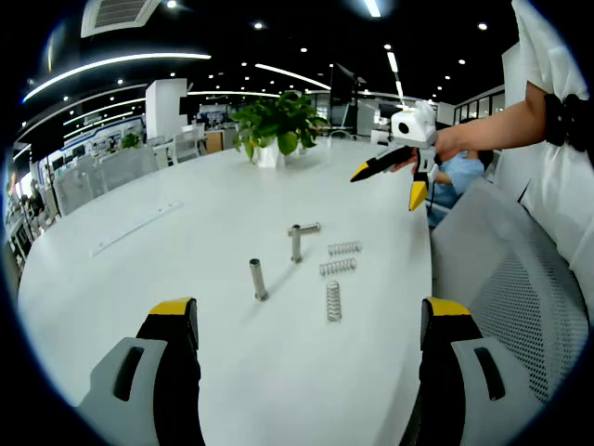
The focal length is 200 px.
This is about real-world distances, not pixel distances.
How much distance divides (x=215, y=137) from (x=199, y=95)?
257.9 cm

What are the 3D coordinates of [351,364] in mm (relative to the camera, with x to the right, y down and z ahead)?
(46, 144, 150)

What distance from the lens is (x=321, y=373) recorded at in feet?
0.469

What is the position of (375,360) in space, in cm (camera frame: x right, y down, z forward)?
(7.2, 14.4, 15.0)

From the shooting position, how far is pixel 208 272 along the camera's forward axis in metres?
0.255

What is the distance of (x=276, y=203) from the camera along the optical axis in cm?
46.3

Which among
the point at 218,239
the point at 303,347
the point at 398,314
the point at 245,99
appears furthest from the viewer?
the point at 245,99

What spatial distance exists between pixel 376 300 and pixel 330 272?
0.076 meters

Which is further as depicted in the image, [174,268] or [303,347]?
[174,268]

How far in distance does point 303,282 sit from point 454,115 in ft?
22.144

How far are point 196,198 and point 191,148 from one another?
283.1 centimetres

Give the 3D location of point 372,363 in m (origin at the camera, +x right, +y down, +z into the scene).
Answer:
(0.068, 0.145, 0.147)

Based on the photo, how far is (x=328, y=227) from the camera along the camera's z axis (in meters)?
0.377

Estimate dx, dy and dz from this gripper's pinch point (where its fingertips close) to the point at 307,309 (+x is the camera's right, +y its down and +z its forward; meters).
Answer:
(0.000, 0.049, 0.097)

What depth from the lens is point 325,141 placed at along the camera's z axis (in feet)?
5.015

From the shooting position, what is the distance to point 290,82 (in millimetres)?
5273

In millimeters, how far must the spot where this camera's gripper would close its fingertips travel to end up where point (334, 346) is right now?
95

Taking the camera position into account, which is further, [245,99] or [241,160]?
[245,99]

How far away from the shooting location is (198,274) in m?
0.249

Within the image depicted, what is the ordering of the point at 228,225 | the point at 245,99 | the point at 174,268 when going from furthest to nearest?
the point at 245,99 → the point at 228,225 → the point at 174,268

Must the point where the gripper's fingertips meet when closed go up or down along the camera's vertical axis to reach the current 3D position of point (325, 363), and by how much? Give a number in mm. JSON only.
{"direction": "down", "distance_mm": 83}

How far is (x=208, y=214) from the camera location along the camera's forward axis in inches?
16.19

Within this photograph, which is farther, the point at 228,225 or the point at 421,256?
the point at 228,225

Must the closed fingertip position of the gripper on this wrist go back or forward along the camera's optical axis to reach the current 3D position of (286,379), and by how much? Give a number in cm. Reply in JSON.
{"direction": "forward", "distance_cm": 2.0}

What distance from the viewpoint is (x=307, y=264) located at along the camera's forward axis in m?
0.283

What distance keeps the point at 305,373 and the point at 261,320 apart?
79 millimetres

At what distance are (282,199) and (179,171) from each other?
64.0cm
